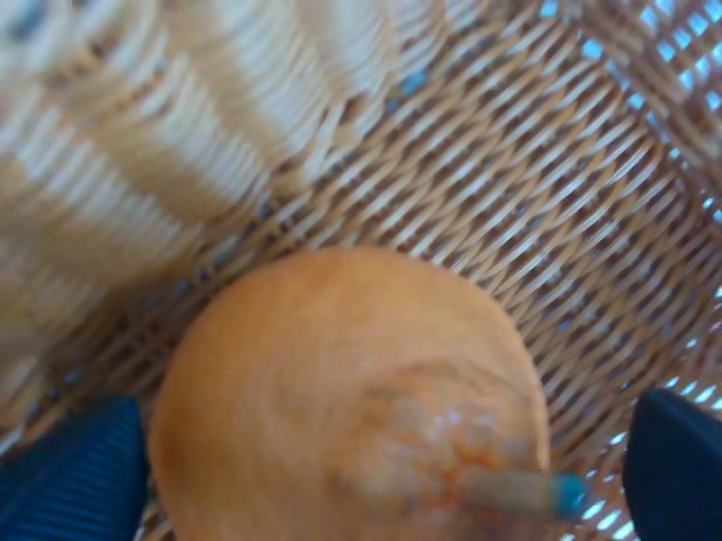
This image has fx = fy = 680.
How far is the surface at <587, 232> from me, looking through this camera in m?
approximately 0.193 m
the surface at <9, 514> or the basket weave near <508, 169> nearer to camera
the surface at <9, 514>
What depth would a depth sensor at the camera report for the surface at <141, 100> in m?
approximately 0.111 m
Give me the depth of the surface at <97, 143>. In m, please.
approximately 0.111 m
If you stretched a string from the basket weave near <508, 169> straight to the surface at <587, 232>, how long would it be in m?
approximately 0.030 m
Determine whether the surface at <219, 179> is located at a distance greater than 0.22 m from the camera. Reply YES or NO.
NO
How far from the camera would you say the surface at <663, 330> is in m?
approximately 0.198 m
